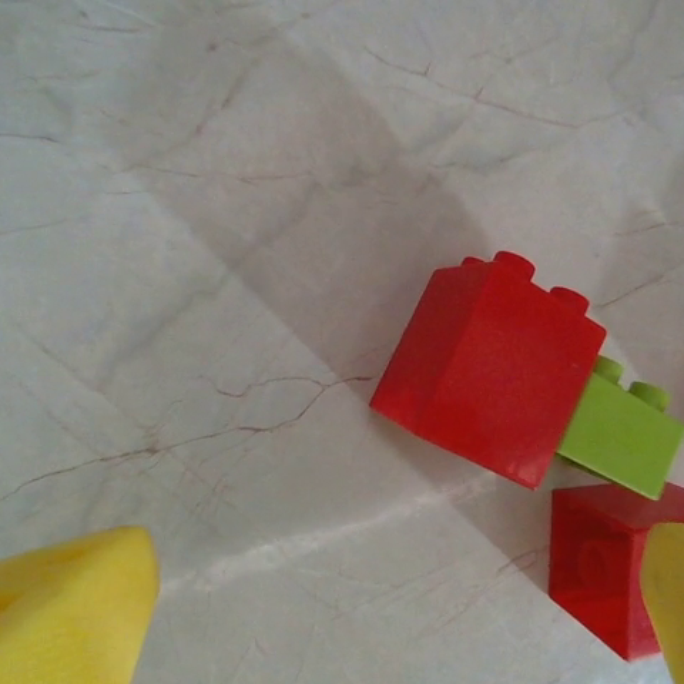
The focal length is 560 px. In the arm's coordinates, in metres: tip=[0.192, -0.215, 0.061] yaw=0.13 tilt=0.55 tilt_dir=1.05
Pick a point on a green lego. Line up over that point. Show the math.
Green lego: pixel (622, 438)
Going straight down, the gripper lands at: (331, 485)
Gap right in the image ≈ 0.058 m
Gap up in the image ≈ 0.013 m
Image right, in the arm's axes = (cos(yaw), sin(yaw)) = (cos(0.13), sin(0.13)) = (0.992, 0.130)
Image up, in the arm's axes = (-sin(yaw), cos(yaw)) = (-0.130, 0.992)
Move = gap right × image right + gap up × image up = 0.058 × (0.992, 0.130) + 0.013 × (-0.130, 0.992) = (0.056, 0.020) m
New position = tip + move = (0.192, -0.215) + (0.056, 0.020) = (0.248, -0.195) m
Distance to move = √(0.056² + 0.020²) = 0.059 m
Lined up before moving (within 0.02 m)? 0.059 ≥ 0.02, so no
